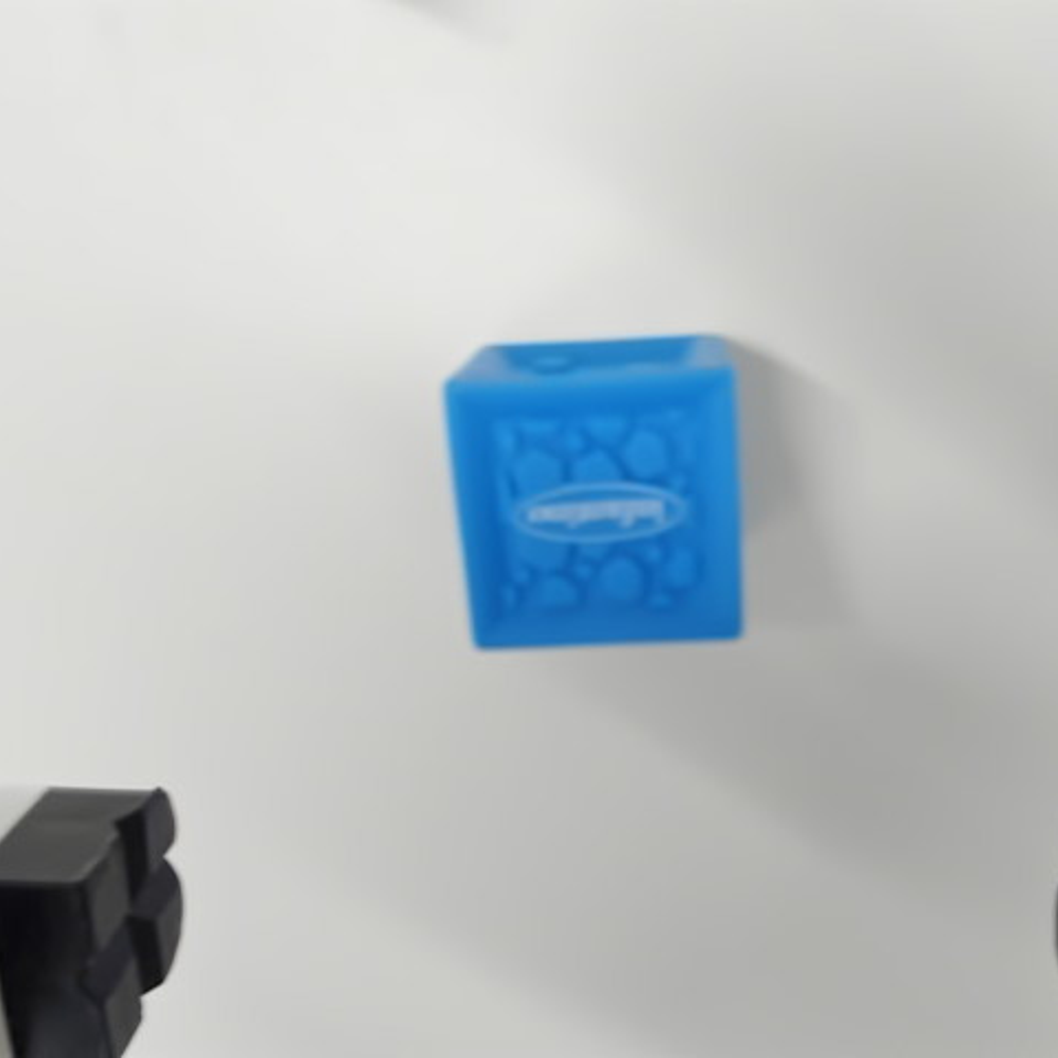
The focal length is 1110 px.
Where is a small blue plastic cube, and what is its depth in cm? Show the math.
Location: (594, 450)
Endpoints: (459, 497), (736, 485)
Apparent span = sqrt((736 - 459)**2 + (497 - 485)**2) = 277 px
Physical span ~ 5.2 cm
Depth = focal length * physical span / apparent span = 1110 * 5.2 / 277 = 20.8 cm
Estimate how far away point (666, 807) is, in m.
0.283
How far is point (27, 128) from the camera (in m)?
0.238
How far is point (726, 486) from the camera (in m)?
0.211
